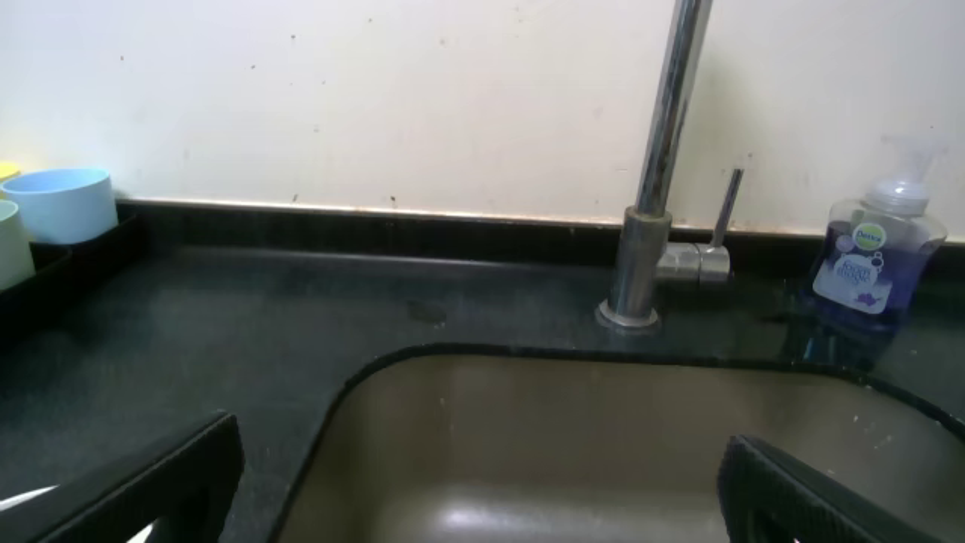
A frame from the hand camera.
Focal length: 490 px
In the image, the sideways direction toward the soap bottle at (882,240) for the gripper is right.
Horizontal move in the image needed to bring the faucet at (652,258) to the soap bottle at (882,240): right.
